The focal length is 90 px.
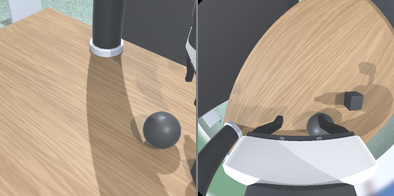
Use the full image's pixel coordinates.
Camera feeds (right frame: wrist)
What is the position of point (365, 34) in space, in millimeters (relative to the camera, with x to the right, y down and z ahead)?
(182, -168, 129)

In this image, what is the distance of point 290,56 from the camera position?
0.574 ft

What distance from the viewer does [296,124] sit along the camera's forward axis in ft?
0.76

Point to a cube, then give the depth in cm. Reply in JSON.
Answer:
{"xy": [353, 100], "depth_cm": 15.8}

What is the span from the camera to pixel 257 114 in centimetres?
23.4

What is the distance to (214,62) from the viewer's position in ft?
0.91

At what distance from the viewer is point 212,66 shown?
273mm

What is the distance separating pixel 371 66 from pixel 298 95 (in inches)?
8.57

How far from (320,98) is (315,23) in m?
0.18

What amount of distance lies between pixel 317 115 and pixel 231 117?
29.6 centimetres

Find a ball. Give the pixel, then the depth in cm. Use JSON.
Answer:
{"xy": [315, 126], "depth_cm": 16.3}

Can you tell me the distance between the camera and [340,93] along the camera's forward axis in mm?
191

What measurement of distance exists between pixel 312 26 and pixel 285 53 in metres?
0.09

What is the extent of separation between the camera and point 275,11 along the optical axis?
329mm

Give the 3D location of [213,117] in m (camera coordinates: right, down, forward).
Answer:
(-2.038, 0.477, 1.390)

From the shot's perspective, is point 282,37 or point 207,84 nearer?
point 282,37

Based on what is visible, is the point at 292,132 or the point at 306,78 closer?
the point at 306,78

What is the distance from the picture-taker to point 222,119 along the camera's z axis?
1.57 meters
